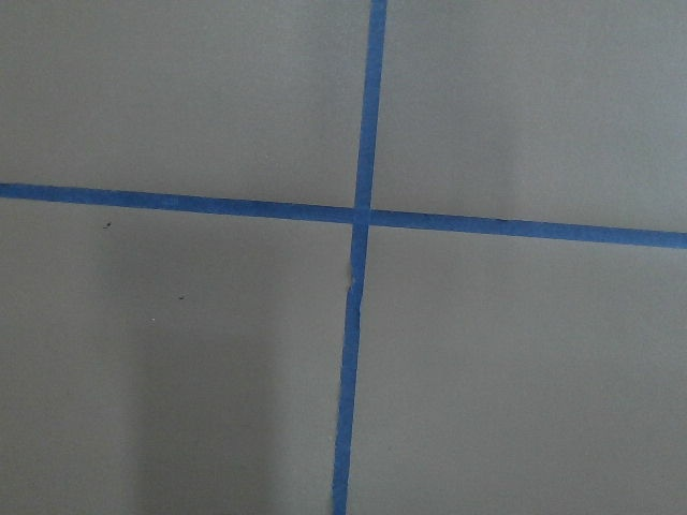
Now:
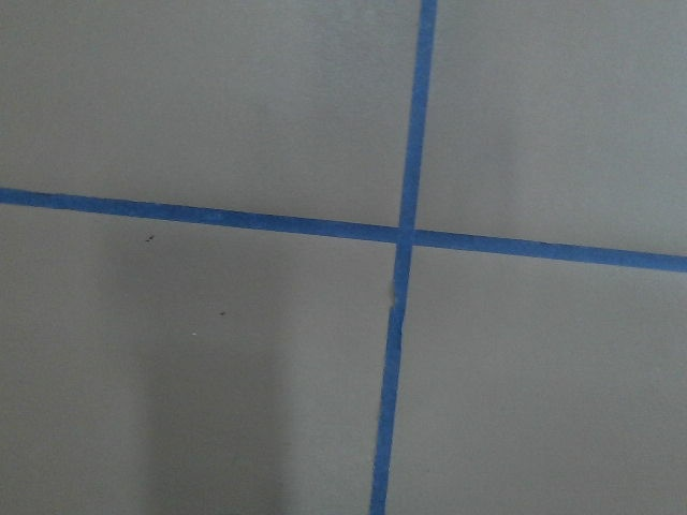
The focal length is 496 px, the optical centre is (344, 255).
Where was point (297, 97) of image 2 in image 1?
[252, 80]
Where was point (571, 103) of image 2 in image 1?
[524, 81]
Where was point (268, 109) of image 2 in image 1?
[223, 94]
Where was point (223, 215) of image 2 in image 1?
[181, 199]
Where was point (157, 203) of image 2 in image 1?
[115, 188]
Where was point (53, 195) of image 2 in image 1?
[13, 183]
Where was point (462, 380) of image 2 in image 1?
[421, 359]
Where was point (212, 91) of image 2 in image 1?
[167, 77]
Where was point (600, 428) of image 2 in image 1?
[561, 405]
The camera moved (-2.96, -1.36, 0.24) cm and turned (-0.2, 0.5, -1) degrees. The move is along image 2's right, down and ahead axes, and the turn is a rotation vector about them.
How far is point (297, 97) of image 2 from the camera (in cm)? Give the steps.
Match in image 1: (252, 80)
Lens distortion: small
Without the rotation = (252, 80) rotated by (0.2, -0.5, 1) degrees = (250, 76)
Parallax in x = 250 - 297 = -47 px
Pixels from centre = 250 - 344 = -94 px
Depth = (focal length × move right - pixels from centre × move ahead) / parallax = (496 × (-2.96) - (-94) × 0.24) / (-47) = (-1468.16 - (-22.56)) / (-47) = -1445.6 / (-47) = 30.8 cm
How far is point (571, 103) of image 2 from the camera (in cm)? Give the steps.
Match in image 1: (524, 81)
Lens distortion: small
Without the rotation = (524, 81) rotated by (0.2, -0.5, 1) degrees = (522, 83)
Parallax in x = 522 - 571 = -49 px
Pixels from centre = 522 - 344 = 178 px
Depth = (focal length × move right - pixels from centre × move ahead) / parallax = (496 × (-2.96) - 178 × 0.24) / (-49) = (-1468.16 - 42.72) / (-49) = -1510.88 / (-49) = 30.8 cm
